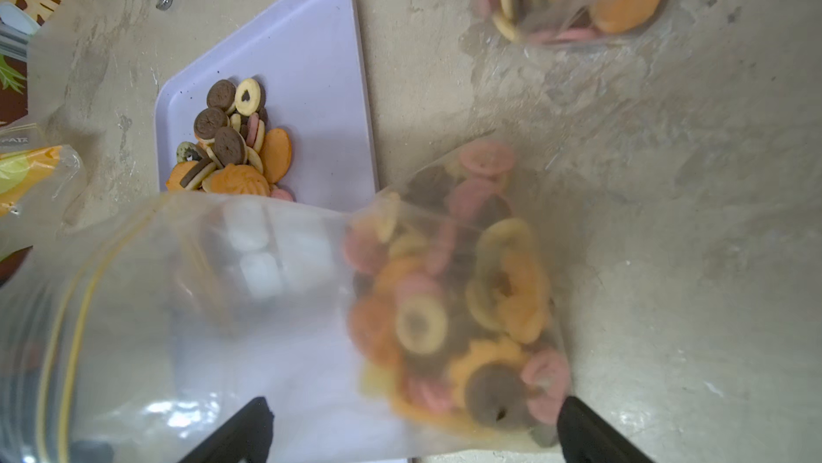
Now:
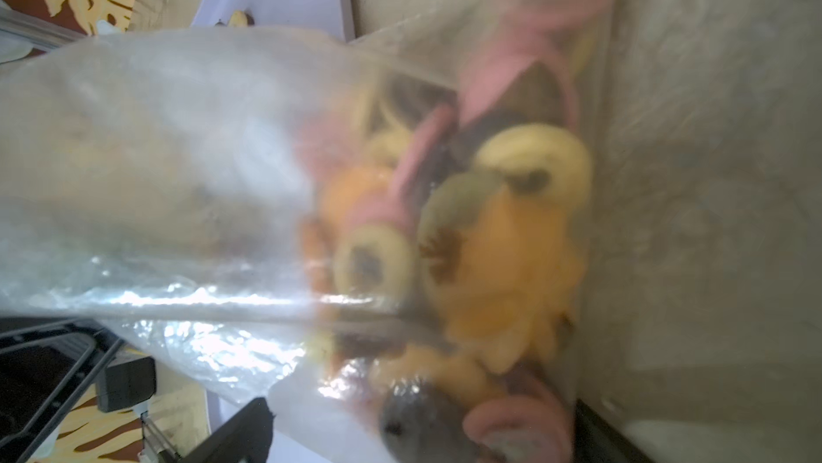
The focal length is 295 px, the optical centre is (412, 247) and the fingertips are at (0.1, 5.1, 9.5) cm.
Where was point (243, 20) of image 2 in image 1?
[258, 88]
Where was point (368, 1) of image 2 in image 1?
[382, 116]
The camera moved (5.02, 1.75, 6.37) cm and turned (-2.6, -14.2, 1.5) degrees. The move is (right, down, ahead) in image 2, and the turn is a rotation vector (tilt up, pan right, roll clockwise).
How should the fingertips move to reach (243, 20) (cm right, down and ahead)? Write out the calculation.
In image 1: (258, 88)
Lens distortion: small
Corrected for the turn = (258, 88) rotated by (2.6, 14.2, -1.5) degrees = (336, 89)
Parallax in x = 336 − 243 = 93 px
Pixels from centre = 336 − 412 = -76 px
Depth = (focal length × move right − pixels from centre × move ahead) / parallax = (295 × 5.02 − (-76) × 6.37) / 93 = (1480.9 − (-484.12)) / 93 = 1965.02 / 93 = 21.1 cm
Right of the camera ≈ -12.2 cm
Down from the camera ≈ -15.1 cm
Offset = (right, down, depth) − fingertips = (-12.2, -15.1, 21.1) − (0.1, 5.1, 9.5) = (-12.3, -20.2, 11.6) cm
Between the fingers? no
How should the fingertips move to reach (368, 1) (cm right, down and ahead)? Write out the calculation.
In image 1: (382, 116)
Lens distortion: small
Corrected for the turn = (382, 116) rotated by (2.6, 14.2, -1.5) degrees = (452, 99)
Parallax in y = 99 − 1 = 98 px
Pixels from centre = 99 − 247 = -148 px
Depth = (focal length × move down − pixels from centre × move ahead) / parallax = (295 × 1.75 − (-148) × 6.37) / 98 = (516.25 − (-942.76)) / 98 = 1459.01 / 98 = 14.9 cm
Right of the camera ≈ -2.3 cm
Down from the camera ≈ -11.6 cm
Offset = (right, down, depth) − fingertips = (-2.3, -11.6, 14.9) − (0.1, 5.1, 9.5) = (-2.4, -16.7, 5.4) cm
Between the fingers? no
